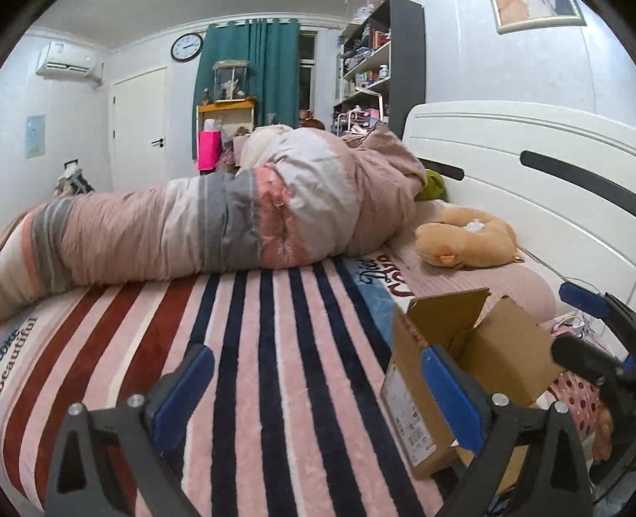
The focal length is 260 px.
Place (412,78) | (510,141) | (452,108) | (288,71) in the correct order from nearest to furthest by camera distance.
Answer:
(510,141) → (452,108) → (412,78) → (288,71)

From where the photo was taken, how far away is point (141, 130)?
2278 millimetres

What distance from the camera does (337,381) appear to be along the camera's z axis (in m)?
0.353

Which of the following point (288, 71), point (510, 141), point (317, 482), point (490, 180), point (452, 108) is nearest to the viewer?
point (317, 482)

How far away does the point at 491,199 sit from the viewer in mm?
747

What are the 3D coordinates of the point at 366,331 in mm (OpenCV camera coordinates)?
(92, 137, 462)

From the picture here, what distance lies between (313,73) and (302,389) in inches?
125.69

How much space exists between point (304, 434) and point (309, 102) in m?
3.155

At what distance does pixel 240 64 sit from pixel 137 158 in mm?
1698

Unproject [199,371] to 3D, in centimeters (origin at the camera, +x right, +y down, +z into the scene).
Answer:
(-4.9, 4.6, 8.9)

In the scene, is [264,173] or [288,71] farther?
[288,71]

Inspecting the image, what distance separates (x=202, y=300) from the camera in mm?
528

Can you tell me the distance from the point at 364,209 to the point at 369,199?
0.089 ft

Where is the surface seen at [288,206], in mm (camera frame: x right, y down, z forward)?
(-69, -123, 584)

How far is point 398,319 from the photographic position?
24.8cm

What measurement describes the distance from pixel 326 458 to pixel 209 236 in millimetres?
504

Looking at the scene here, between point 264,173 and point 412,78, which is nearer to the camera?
point 264,173

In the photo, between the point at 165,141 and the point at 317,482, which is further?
the point at 165,141

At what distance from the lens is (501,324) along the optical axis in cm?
26.9

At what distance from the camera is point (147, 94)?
2086mm

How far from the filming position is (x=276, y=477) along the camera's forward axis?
208 millimetres

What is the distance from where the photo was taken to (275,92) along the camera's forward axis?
2379 millimetres

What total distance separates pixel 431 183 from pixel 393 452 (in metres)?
0.868
